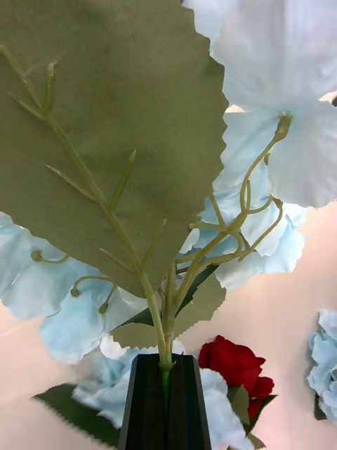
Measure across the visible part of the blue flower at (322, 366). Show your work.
Real size ≈ 14.8 cm
Edge pixels: (322, 310), (322, 410)
Size in the image = 410 - 310 = 100 px
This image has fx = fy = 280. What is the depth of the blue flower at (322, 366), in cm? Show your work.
Depth = focal length * real size / size in the image = 280 * 14.8 / 100 = 41.4 cm
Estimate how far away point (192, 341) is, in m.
0.349
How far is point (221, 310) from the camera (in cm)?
37.0
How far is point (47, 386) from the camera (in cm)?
27.6
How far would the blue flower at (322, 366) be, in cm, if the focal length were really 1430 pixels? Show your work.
Depth = focal length * real size / size in the image = 1430 * 14.8 / 100 = 211.6 cm
